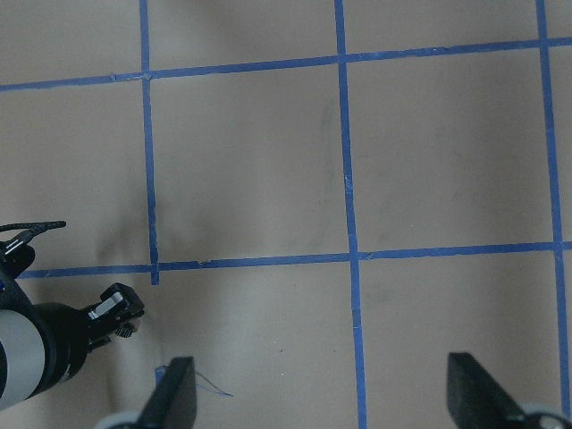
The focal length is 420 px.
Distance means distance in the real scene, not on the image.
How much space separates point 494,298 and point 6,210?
2.003 feet

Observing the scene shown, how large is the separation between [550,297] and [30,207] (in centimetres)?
64.1

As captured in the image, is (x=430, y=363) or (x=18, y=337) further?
(x=430, y=363)

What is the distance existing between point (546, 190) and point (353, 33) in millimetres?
293

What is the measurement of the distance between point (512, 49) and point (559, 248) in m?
0.239

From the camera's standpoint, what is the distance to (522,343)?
0.486m

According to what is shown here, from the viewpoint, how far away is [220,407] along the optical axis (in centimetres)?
51.0

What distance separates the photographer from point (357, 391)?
499 millimetres

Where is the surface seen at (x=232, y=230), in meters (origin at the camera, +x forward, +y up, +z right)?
(0.508, -0.019, -0.067)

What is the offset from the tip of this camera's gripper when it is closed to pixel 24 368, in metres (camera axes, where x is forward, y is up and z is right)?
(0.163, -0.063, -0.218)

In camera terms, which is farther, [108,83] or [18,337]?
[108,83]

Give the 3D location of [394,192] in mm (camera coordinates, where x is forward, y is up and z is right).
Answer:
(495, 26, 127)

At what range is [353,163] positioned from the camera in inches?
19.61

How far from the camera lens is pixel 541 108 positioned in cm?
48.4

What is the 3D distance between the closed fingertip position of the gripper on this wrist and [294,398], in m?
0.381

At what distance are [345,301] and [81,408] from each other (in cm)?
35.8

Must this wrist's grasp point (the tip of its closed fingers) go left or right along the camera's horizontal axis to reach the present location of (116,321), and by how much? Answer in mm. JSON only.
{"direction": "left", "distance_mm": 183}

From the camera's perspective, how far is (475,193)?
0.489 m

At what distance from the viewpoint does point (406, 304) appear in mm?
495

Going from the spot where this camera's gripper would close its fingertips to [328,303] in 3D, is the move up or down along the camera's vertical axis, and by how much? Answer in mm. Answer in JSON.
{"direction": "down", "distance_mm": 49}

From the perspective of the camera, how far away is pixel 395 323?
49.6 cm

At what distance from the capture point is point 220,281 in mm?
509

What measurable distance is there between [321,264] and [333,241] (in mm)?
31

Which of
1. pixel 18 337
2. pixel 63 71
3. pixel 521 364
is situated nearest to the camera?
pixel 18 337

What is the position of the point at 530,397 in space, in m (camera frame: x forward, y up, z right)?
(0.486, -0.215, 0.285)

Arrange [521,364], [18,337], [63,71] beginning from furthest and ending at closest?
1. [63,71]
2. [521,364]
3. [18,337]

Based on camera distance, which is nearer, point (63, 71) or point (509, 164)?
point (509, 164)
